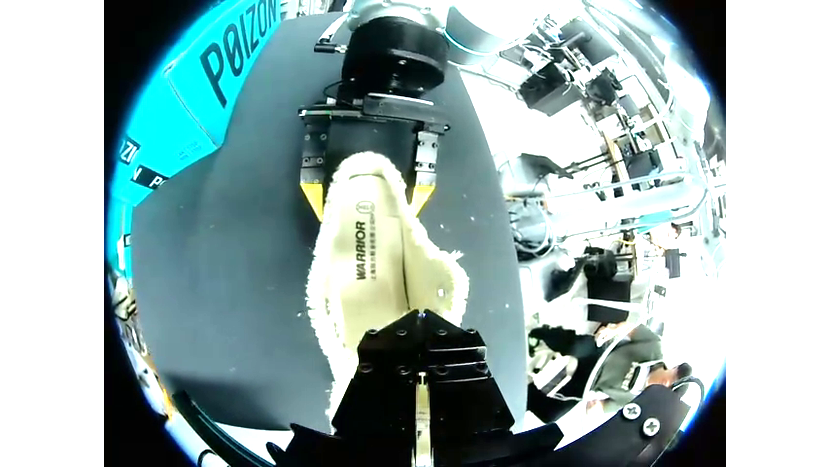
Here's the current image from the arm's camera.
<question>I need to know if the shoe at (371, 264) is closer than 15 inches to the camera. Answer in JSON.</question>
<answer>{"value": true}</answer>
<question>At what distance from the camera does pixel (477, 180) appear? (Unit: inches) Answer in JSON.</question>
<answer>{"value_in": 10.2}</answer>
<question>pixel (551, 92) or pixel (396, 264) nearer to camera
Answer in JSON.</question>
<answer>{"value": "pixel (396, 264)"}</answer>
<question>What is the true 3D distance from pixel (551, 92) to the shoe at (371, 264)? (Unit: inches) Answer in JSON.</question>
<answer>{"value_in": 82.7}</answer>
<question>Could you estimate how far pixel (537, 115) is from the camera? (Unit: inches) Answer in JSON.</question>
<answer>{"value_in": 63.6}</answer>
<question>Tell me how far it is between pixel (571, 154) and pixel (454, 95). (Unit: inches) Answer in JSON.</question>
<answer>{"value_in": 94.7}</answer>
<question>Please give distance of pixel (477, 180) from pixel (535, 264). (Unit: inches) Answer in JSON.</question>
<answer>{"value_in": 31.5}</answer>
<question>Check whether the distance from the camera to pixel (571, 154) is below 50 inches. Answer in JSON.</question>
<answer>{"value": false}</answer>
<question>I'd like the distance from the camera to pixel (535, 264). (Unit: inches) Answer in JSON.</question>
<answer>{"value_in": 34.4}</answer>
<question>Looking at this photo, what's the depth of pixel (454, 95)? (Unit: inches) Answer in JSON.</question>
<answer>{"value_in": 10.5}</answer>
